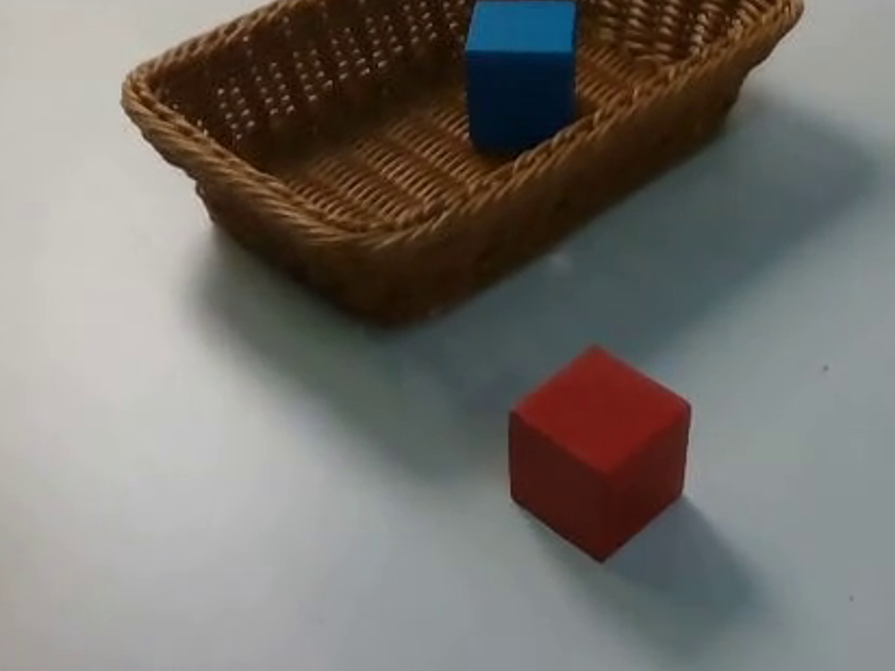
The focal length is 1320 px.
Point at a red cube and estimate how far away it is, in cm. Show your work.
Pixel: (602, 448)
Edges: (545, 522), (651, 379)
Size in pixels = sqrt((651 - 545)**2 + (522 - 379)**2) = 178 px
Actual size ~ 6.9 cm
Depth = focal length * actual size / size in pixels = 1320 * 6.9 / 178 = 51.2 cm
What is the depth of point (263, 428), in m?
0.565
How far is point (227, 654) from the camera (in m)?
0.487
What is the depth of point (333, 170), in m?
0.671
